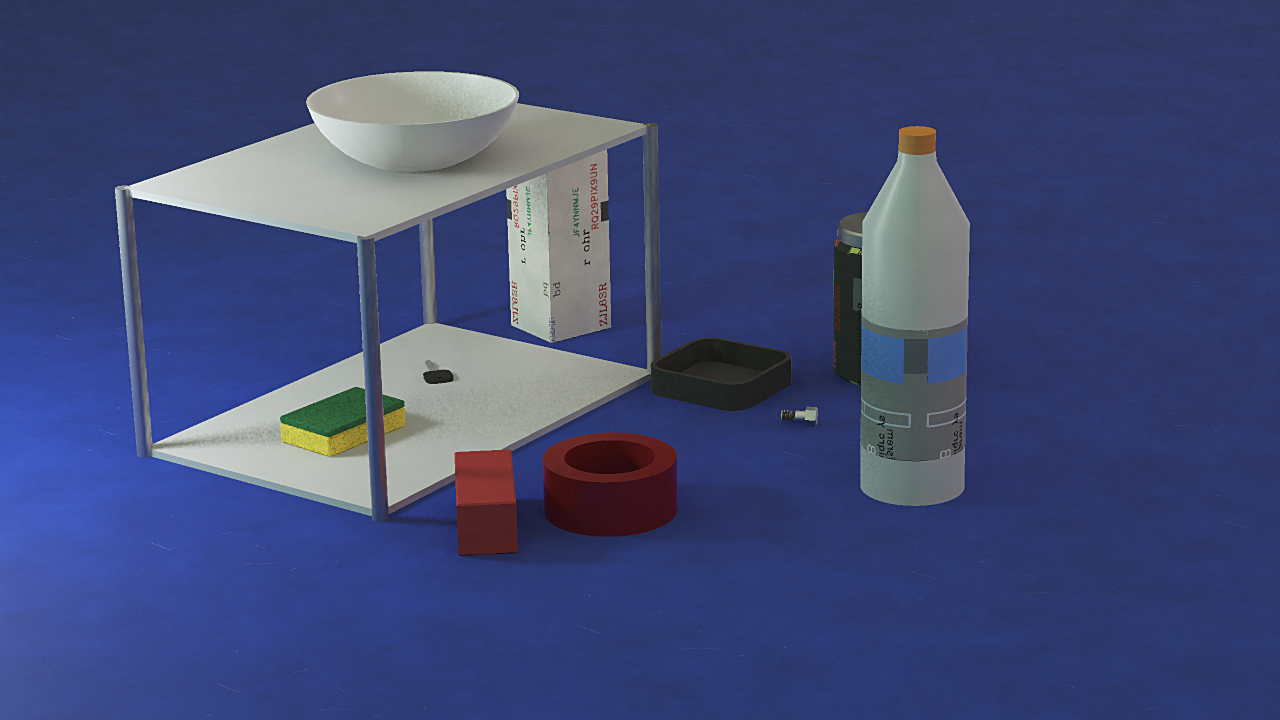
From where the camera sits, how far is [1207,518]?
92.75 inches

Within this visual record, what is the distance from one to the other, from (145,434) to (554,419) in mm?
363

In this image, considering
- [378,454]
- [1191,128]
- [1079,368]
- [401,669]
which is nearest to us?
[401,669]

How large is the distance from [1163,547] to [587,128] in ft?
2.181

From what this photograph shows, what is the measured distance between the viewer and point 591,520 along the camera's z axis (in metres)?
2.340

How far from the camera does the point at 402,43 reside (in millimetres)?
3991

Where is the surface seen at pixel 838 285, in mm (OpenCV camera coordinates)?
(183, -69, 2649)

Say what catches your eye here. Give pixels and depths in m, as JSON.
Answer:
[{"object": "bolt", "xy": [802, 416], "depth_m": 2.567}, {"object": "bowl", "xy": [413, 107], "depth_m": 2.582}]

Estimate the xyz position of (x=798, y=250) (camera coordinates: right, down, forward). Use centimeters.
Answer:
(16.9, -11.7, 306.1)

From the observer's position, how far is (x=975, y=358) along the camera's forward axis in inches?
107.51

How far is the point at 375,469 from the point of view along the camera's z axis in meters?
2.366

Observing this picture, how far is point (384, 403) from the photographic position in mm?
2555

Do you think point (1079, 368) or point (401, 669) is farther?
point (1079, 368)

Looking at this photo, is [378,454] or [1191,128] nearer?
[378,454]

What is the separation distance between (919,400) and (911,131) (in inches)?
8.72

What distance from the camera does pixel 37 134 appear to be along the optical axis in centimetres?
356.8

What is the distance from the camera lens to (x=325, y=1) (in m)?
4.252

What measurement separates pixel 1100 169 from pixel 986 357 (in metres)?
0.670
